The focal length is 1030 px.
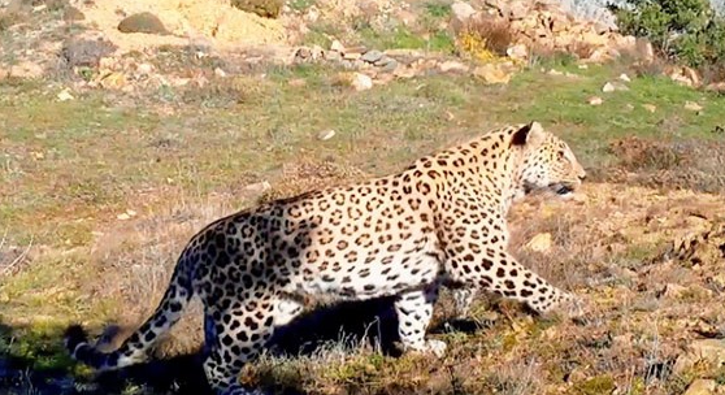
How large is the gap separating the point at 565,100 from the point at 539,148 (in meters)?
18.4

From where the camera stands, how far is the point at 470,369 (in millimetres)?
7416

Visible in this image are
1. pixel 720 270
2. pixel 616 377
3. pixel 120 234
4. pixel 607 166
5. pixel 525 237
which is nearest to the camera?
pixel 616 377

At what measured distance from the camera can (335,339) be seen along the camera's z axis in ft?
29.1

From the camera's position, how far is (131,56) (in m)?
28.9

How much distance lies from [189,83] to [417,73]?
21.2 ft

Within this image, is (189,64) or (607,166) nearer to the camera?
(607,166)

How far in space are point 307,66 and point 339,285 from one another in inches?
886

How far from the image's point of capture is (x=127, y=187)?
18655 mm

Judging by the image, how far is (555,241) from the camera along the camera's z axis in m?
11.8

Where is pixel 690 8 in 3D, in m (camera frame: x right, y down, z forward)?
(14.19, -8.18, 44.47)

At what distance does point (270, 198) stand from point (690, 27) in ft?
106

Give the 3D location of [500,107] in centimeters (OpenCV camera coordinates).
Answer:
(347, -226, 2574)

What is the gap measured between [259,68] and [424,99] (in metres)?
5.58

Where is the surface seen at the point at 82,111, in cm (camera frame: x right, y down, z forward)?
(-677, -209, 2480)

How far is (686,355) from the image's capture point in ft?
22.2

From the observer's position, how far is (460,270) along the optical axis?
768 cm

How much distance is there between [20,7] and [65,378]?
26.4m

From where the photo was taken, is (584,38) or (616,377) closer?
(616,377)

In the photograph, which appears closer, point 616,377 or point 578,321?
point 616,377

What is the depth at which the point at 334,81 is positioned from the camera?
1101 inches

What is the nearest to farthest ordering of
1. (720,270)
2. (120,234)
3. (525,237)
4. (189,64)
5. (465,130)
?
(720,270) → (525,237) → (120,234) → (465,130) → (189,64)

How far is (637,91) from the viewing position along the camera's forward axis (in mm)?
27709
